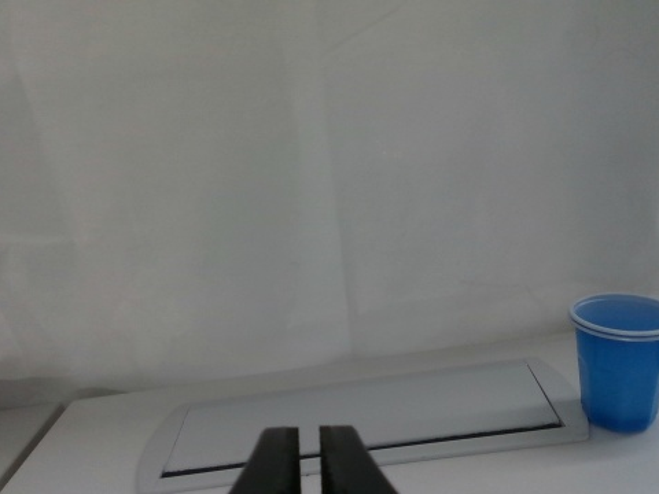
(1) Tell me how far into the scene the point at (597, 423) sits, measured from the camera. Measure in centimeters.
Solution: 44.8 cm.
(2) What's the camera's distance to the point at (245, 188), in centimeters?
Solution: 53.7 cm.
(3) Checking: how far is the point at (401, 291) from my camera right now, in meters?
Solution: 0.583 m.
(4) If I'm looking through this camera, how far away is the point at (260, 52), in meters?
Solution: 0.494 m.
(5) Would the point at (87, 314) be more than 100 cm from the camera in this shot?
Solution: No.
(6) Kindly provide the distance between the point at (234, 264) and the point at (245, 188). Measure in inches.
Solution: 2.9 in.
